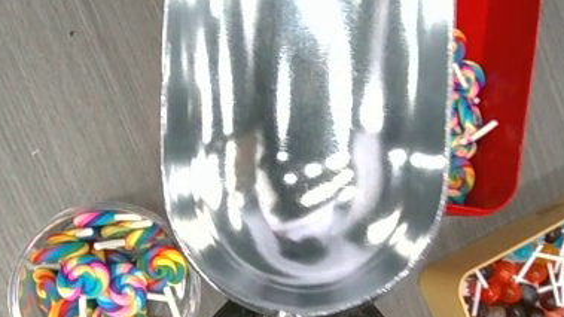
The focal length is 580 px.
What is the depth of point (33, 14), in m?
0.303
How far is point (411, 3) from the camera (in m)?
0.118
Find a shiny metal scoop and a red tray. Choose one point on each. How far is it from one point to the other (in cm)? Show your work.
Shiny metal scoop: pixel (302, 103), depth: about 12.0 cm
Red tray: pixel (511, 14), depth: about 34.3 cm
Gap across the image: about 15.9 cm
Depth gap = 34.3 - 12.0 = 22.3 cm
Straight-line distance = sqrt(gap across the image^2 + depth gap^2) = sqrt(15.9^2 + 22.3^2) = 27.4 cm
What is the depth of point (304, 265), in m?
0.122
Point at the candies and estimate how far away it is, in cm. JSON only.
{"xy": [104, 286], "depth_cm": 28.4}
